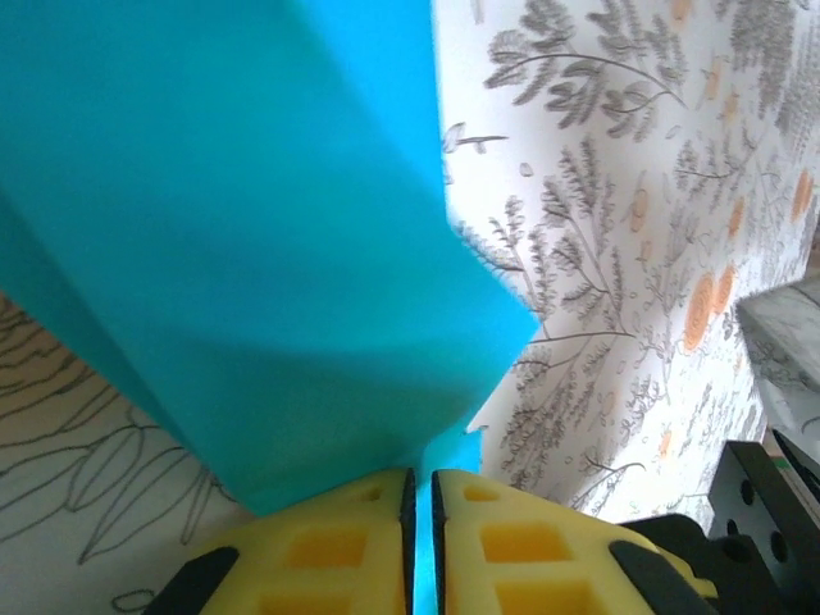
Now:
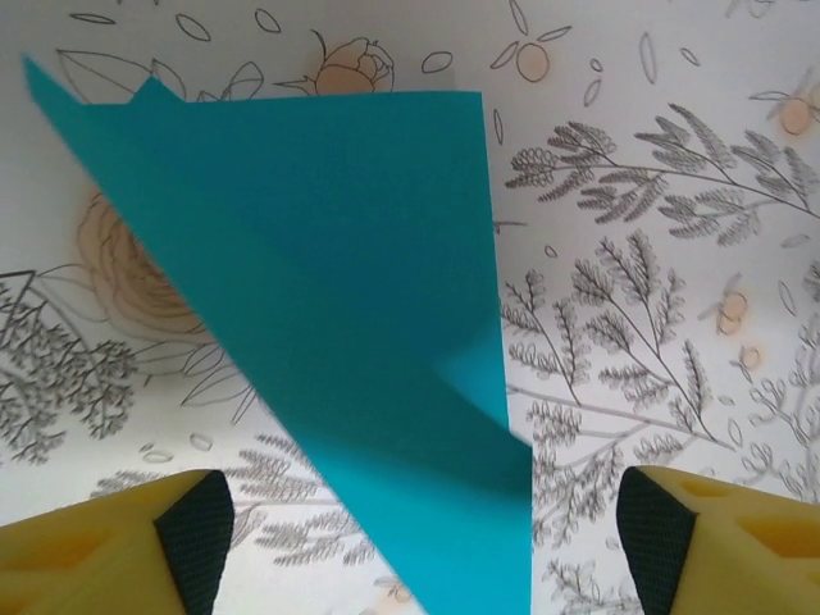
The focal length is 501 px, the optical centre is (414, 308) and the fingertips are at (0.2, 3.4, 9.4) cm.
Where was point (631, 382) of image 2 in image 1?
[581, 300]
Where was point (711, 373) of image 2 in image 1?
[626, 272]
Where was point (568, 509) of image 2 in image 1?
[541, 446]
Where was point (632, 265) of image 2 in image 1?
[583, 175]
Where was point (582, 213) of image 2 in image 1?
[549, 117]
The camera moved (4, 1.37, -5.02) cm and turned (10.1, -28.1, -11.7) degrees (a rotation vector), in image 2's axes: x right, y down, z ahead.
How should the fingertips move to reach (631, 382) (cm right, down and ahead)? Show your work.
Same point in image 1: (581, 300)
Lens distortion: small
Corrected for the turn = (581, 300) rotated by (-10.1, 28.1, 11.7) degrees = (936, 486)
Shift in x = 936 − 631 = 305 px
Pixels from centre = 936 − 414 = 522 px
Depth = (focal length × move right − pixels from centre × move ahead) / shift = (501 × 4 − 522 × (-5.02)) / 305 = (2004 − (-2620.44)) / 305 = 4624.44 / 305 = 15.2 cm
Right of the camera = (x − centre x) × depth / focal length = (631 − 414) × 15.2 / 501 = 6.6 cm
Down from the camera = (y − centre y) × depth / focal length = (382 − 308) × 15.2 / 501 = 2.2 cm
Offset = (right, down, depth) − fingertips = (6.6, 2.2, 15.2) − (0.2, 3.4, 9.4) = (6.4, -1.2, 5.8) cm
Would closing now pinch that exact spot? no
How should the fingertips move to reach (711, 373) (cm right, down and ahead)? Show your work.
Same point in image 1: (626, 272)
Lens distortion: small
Corrected for the turn = (626, 272) rotated by (-10.1, 28.1, 11.7) degrees = (1033, 465)
Shift in x = 1033 − 711 = 322 px
Pixels from centre = 1033 − 414 = 619 px
Depth = (focal length × move right − pixels from centre × move ahead) / shift = (501 × 4 − 619 × (-5.02)) / 322 = (2004 − (-3107.38)) / 322 = 5111.38 / 322 = 15.9 cm
Right of the camera = (x − centre x) × depth / focal length = (711 − 414) × 15.9 / 501 = 9.4 cm
Down from the camera = (y − centre y) × depth / focal length = (373 − 308) × 15.9 / 501 = 2.1 cm
Offset = (right, down, depth) − fingertips = (9.4, 2.1, 15.9) − (0.2, 3.4, 9.4) = (9.2, -1.3, 6.5) cm
Would closing now pinch that exact spot? no
